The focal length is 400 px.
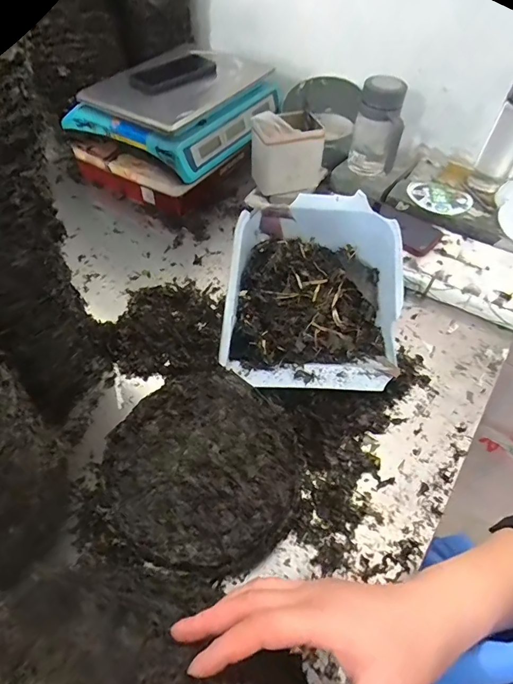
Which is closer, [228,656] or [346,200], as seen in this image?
[228,656]

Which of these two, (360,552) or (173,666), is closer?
(173,666)

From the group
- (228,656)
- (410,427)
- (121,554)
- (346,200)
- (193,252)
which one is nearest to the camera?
(228,656)

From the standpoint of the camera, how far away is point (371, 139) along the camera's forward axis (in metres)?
0.86

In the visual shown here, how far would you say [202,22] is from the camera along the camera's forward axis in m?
1.08

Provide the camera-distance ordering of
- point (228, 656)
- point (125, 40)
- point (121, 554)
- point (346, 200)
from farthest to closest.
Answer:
point (125, 40) → point (346, 200) → point (121, 554) → point (228, 656)

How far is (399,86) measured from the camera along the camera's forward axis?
759 millimetres

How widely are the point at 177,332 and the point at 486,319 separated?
1.684 feet

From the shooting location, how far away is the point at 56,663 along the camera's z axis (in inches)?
8.57

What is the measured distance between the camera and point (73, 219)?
2.659 ft

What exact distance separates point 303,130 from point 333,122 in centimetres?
34.4

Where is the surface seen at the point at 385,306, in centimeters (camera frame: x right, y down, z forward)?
(19.6, -5.4, 61.2)

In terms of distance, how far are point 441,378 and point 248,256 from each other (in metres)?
0.34

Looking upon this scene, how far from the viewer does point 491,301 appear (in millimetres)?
667

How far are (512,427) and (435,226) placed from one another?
24.56 inches

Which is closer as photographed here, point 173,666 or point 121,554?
point 173,666

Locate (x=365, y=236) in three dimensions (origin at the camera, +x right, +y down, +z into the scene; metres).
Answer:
(0.169, -0.163, 0.620)

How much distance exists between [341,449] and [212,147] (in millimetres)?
611

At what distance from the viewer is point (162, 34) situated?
1013 mm

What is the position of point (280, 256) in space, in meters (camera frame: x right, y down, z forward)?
(0.035, -0.128, 0.600)

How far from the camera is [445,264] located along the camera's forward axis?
718 millimetres

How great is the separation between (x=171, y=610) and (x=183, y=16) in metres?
1.22

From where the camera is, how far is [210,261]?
2.423 feet
